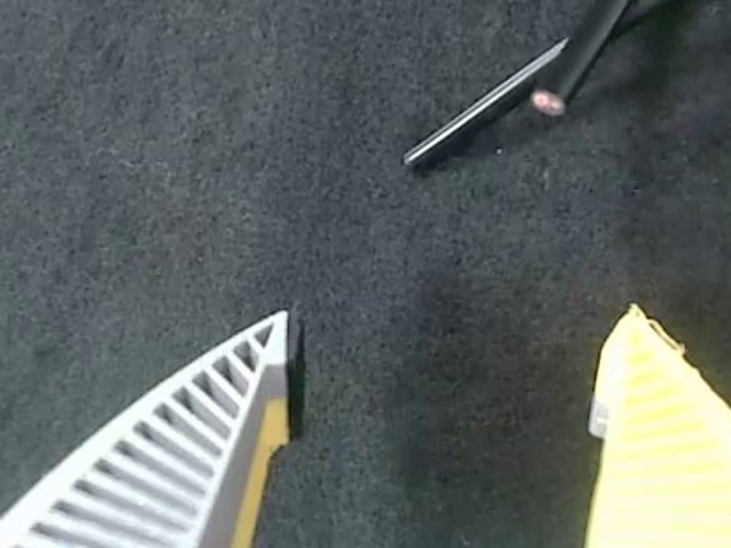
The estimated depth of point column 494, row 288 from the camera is 6 inches.
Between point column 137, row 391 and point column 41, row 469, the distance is 1 inch.
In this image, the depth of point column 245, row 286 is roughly 6 inches.
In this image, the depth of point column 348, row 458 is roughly 6 inches.
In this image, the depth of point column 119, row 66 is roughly 7 inches.
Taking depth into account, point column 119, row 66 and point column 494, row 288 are 4 inches apart.
